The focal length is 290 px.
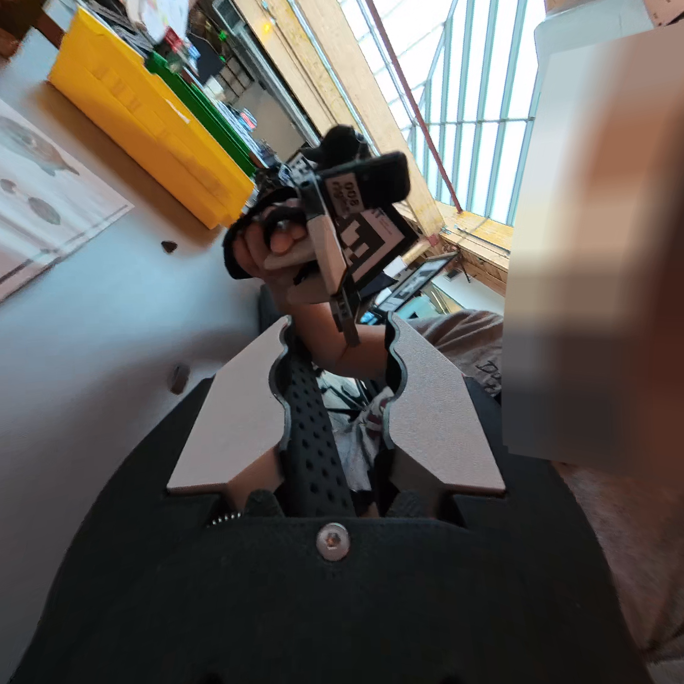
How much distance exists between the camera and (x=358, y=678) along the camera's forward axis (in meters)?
0.037

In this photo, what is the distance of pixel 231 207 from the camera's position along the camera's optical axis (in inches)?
20.09

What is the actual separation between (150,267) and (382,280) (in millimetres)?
1216

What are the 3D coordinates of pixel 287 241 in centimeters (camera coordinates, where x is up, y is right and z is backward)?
(7.6, -4.1, -21.7)

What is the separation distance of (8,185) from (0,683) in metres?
0.294

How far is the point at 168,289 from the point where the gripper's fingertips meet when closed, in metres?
0.235

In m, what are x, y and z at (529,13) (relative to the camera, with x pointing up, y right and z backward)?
(4.259, 2.435, -3.719)

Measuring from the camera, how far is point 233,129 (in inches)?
53.72

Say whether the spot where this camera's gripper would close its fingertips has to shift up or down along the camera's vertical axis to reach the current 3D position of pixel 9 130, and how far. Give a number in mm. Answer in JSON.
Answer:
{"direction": "up", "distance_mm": 178}

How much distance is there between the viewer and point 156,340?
0.777ft

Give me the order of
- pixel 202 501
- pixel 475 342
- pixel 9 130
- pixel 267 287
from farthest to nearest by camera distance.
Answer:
pixel 267 287 → pixel 475 342 → pixel 9 130 → pixel 202 501

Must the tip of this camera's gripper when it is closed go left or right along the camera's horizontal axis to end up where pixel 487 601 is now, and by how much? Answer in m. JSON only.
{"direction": "right", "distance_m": 0.023}

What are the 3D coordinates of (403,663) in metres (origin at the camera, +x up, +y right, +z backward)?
(-0.043, 0.008, -0.038)

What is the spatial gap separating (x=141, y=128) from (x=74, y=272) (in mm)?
363

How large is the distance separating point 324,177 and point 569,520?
0.997ft

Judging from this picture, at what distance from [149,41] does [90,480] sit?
58.31 inches

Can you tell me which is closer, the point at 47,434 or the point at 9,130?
the point at 47,434

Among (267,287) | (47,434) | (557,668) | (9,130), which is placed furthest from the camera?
(267,287)

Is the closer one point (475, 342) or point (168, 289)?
point (168, 289)

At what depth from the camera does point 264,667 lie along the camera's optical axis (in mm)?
38

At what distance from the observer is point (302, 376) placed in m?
0.372

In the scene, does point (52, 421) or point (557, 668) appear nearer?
point (557, 668)

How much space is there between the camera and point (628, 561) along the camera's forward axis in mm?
226

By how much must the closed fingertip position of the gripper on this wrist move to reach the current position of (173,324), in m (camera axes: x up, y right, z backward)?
(0.002, -0.156, -0.114)

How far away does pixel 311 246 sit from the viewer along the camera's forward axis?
0.210 metres

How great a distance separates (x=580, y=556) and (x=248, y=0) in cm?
793.3

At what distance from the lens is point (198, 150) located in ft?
1.500
